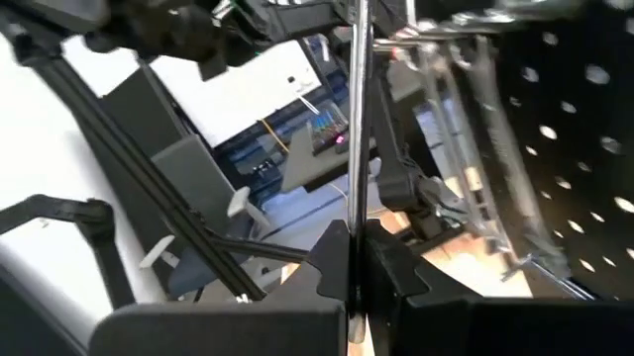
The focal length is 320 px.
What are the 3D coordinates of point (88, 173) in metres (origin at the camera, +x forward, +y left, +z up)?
(2.455, 1.811, 0.042)

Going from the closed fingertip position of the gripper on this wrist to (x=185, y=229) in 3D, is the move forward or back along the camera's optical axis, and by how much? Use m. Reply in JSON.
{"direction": "forward", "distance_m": 0.430}

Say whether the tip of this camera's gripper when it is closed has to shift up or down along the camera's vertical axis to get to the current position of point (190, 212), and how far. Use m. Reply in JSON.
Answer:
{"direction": "down", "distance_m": 0.037}

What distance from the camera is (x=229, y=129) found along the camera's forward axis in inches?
110.06

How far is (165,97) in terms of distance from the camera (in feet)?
8.104

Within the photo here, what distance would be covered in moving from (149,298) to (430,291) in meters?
3.137

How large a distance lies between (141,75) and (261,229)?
1.516 meters

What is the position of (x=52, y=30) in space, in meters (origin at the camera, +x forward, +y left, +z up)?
(0.227, 0.194, 0.107)

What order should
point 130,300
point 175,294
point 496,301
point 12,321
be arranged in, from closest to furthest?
point 496,301 < point 130,300 < point 175,294 < point 12,321

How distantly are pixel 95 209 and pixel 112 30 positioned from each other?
61.4 centimetres

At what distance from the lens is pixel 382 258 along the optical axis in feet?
0.249

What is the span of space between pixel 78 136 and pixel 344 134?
2.495 metres

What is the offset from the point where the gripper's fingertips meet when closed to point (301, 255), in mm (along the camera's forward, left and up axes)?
(477, 49, -122)

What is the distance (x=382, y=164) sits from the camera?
54.9cm

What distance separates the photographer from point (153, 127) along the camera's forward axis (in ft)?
7.923

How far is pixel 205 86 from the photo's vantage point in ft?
8.541

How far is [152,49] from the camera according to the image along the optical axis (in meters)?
0.276

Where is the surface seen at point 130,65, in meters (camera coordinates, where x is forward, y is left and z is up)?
(2.462, 1.493, 0.878)

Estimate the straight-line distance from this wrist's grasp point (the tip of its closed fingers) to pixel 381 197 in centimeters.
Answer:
45.6

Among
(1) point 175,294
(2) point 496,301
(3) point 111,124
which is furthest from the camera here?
(1) point 175,294

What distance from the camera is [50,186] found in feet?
7.176

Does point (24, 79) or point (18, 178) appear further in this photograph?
point (24, 79)

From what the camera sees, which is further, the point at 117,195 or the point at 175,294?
the point at 117,195

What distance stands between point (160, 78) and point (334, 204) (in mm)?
1743

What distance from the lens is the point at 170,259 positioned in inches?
74.64

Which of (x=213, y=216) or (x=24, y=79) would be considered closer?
(x=213, y=216)

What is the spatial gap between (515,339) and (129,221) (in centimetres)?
305.8
